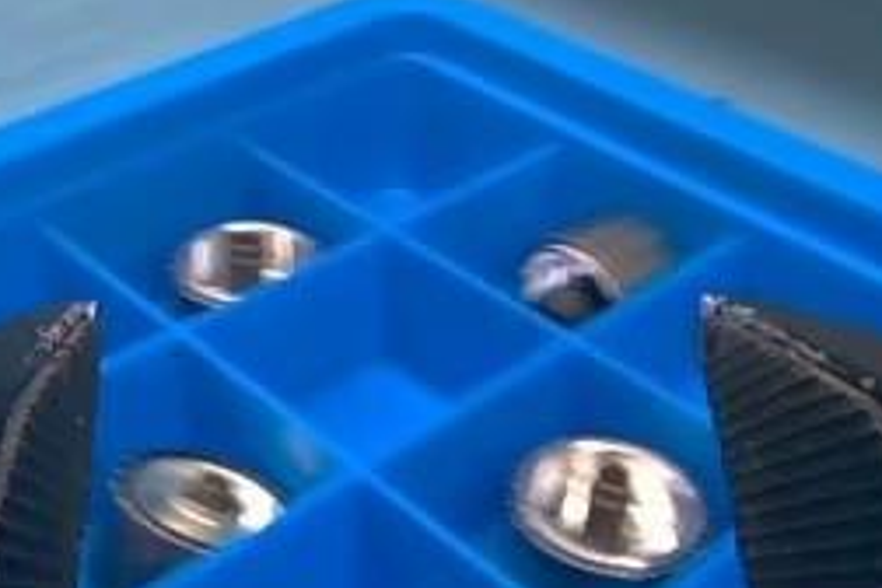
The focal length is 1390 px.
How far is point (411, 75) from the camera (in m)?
0.35
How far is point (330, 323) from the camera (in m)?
0.29
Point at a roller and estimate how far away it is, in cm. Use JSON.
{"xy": [603, 502], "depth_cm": 24.7}
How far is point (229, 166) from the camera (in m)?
0.33
